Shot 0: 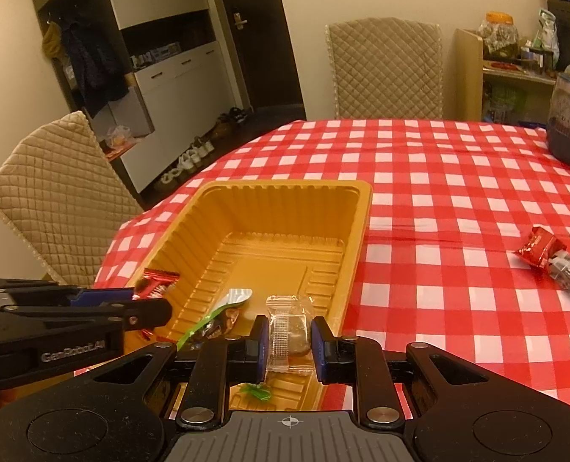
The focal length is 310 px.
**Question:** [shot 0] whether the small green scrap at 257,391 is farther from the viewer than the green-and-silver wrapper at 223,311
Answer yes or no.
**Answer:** No

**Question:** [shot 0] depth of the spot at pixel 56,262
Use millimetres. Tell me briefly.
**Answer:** 705 millimeters from the camera.

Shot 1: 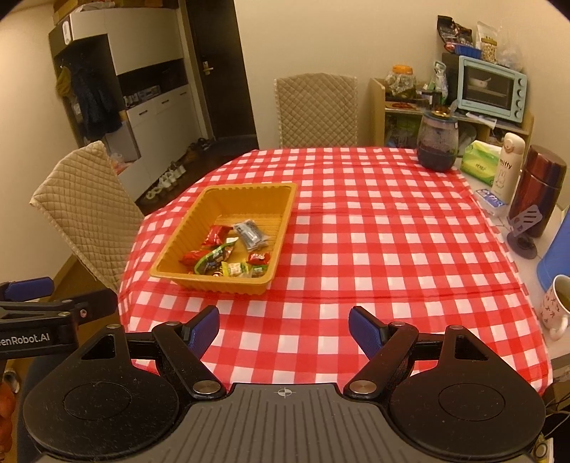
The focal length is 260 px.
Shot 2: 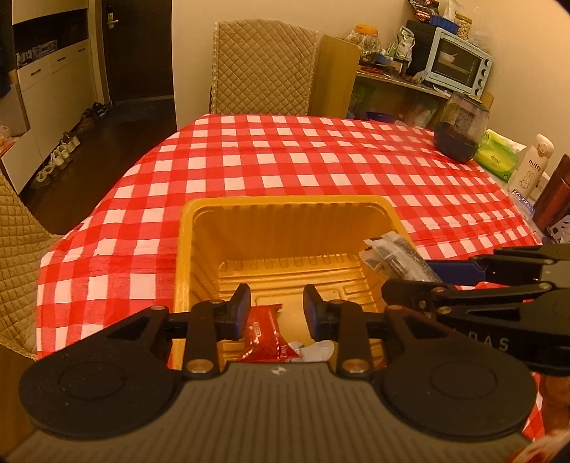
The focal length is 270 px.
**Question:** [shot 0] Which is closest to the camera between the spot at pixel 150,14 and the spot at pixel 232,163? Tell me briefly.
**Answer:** Closer: the spot at pixel 232,163

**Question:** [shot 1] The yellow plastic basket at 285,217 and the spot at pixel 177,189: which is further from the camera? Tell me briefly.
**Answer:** The more distant is the spot at pixel 177,189.

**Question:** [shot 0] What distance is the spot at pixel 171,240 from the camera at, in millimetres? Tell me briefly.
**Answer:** 335 millimeters.

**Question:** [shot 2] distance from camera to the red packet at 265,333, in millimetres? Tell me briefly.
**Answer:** Around 197 millimeters.

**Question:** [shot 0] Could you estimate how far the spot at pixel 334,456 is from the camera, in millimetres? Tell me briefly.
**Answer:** The spot at pixel 334,456 sits about 44 millimeters away.

